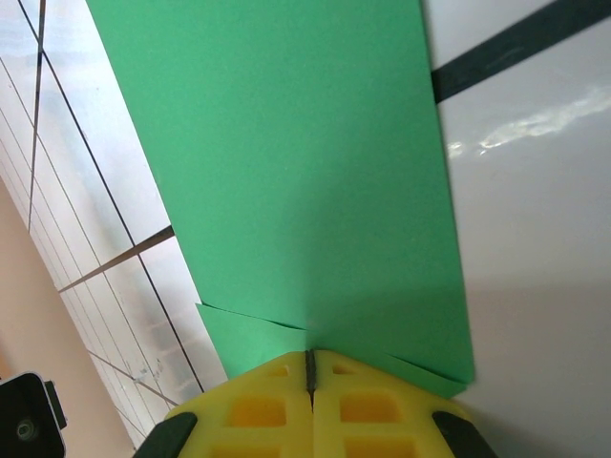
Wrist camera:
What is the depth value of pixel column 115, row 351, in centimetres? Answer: About 36.2 centimetres.
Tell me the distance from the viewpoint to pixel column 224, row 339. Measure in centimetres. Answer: About 13.5 centimetres.
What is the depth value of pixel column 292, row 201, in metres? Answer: About 0.078 metres.
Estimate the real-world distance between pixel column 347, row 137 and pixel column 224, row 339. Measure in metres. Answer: About 0.097 metres.
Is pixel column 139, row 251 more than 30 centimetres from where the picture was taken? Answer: Nope.
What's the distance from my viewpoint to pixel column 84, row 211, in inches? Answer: About 9.0 inches.
